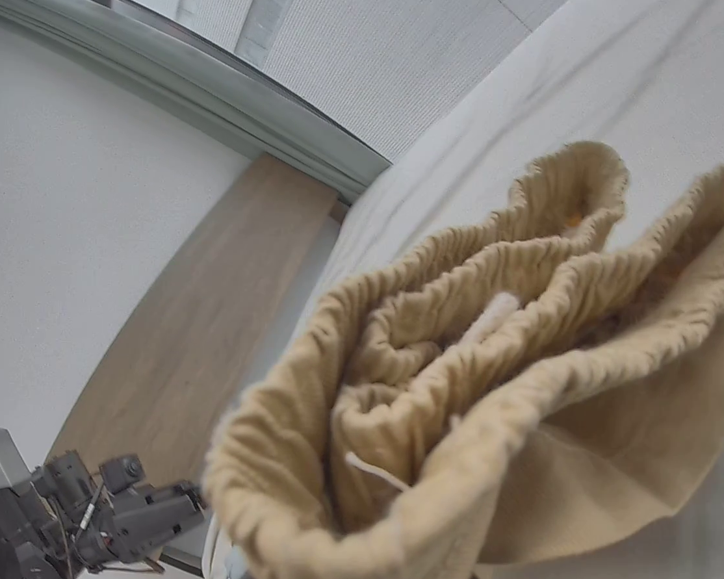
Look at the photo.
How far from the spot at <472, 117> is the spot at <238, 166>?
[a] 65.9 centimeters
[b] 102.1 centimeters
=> [b]
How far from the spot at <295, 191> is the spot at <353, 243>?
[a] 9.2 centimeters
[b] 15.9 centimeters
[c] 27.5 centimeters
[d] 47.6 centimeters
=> [d]
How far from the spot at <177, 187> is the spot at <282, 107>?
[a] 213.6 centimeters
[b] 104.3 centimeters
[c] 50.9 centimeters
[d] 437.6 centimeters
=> [c]
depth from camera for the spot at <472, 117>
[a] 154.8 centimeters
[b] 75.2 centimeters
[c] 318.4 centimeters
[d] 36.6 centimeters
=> [b]
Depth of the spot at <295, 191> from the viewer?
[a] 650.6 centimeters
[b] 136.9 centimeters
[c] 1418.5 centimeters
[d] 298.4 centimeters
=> [b]
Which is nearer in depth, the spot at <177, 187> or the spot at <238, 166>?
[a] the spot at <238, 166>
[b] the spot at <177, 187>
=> [b]
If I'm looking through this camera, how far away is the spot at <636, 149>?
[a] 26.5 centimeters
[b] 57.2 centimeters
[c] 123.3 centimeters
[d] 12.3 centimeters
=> [a]
